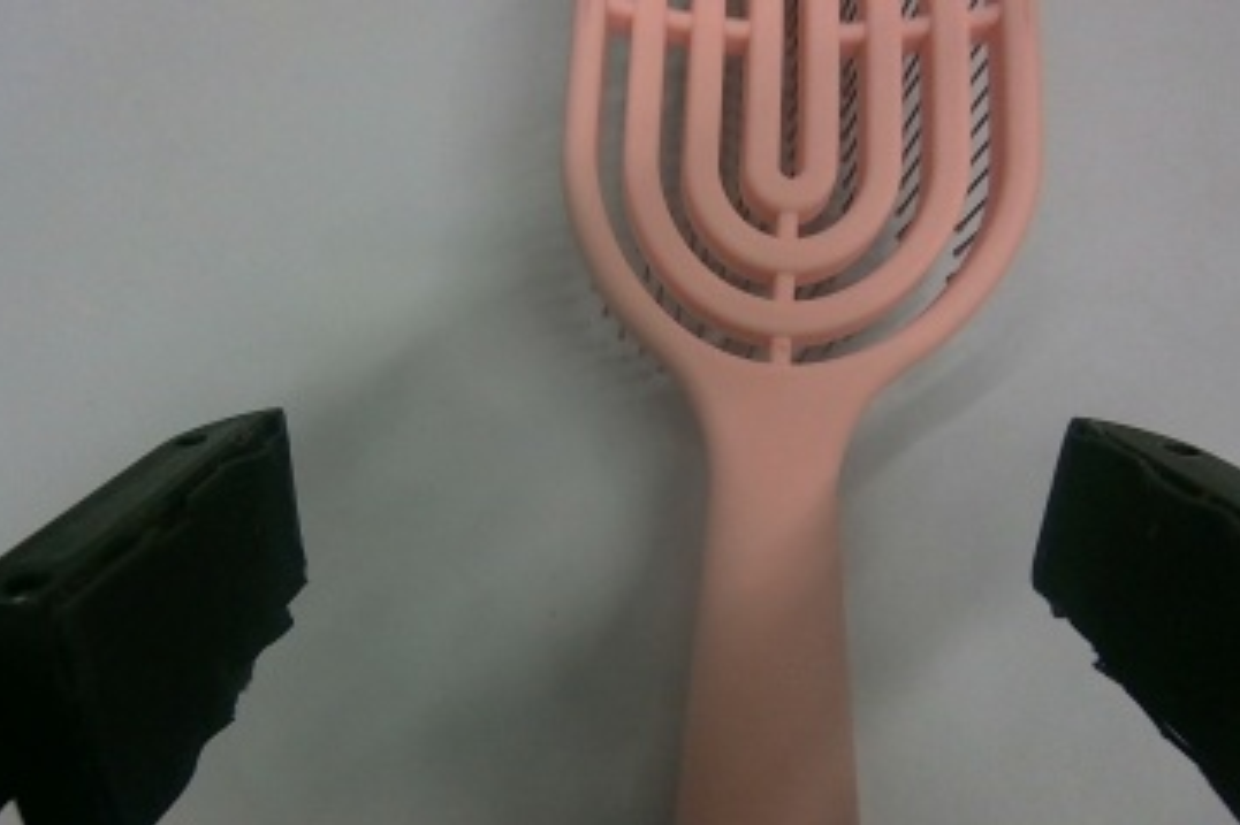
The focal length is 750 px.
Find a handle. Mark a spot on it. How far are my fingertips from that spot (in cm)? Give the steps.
Where the fingertips would meet: pixel (661, 465), depth ≈ 11.4 cm
Handle: pixel (768, 778), depth ≈ 10.2 cm
Forward = object depth − fingertip depth = 10.2 − 11.4 = -1.2 cm
Right of the fingertips ≈ 1.4 cm
Down from the fingertips ≈ 4.2 cm
Straight-line distance = √(forward² + right² + down²) = √((-1.2)² + 1.4² + 4.2²) = 4.6 cm
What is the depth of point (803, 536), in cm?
11.2
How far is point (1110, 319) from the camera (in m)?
0.139
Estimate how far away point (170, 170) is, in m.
0.163
